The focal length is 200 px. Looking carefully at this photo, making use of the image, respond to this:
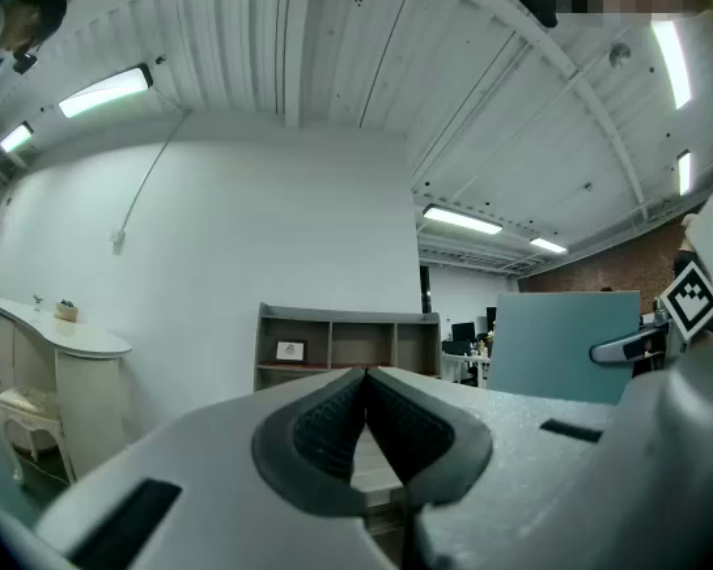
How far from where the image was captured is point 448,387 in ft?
0.27

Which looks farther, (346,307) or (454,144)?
(454,144)

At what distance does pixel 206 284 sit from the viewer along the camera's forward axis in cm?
86.8

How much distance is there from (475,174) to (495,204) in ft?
2.59

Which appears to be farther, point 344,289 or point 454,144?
point 454,144

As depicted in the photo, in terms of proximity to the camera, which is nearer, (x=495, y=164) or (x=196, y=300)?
(x=196, y=300)

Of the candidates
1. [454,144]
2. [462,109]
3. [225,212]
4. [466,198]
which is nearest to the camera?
[225,212]

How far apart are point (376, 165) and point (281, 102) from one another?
92.4cm

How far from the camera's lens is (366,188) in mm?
1233

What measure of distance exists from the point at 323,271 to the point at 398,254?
1.529ft

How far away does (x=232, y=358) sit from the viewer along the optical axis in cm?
83.0

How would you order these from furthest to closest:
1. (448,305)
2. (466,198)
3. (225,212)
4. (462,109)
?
(448,305) > (466,198) > (462,109) > (225,212)

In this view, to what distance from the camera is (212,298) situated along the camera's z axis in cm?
86.3

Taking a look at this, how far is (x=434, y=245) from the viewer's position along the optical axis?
331.9cm

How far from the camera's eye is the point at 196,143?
99.5 centimetres

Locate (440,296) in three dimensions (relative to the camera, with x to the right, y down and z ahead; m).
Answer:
(1.823, 0.255, 4.106)

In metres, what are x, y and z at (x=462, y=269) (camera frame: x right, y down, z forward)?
(2.575, -0.347, 4.437)

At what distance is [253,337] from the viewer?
2.880ft

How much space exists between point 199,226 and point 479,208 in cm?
317.2

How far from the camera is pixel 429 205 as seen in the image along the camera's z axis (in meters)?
1.89

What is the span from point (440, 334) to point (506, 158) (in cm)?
203.9

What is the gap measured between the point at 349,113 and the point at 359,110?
7.9 centimetres

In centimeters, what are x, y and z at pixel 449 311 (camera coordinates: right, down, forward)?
(203.4, 60.5, 408.3)
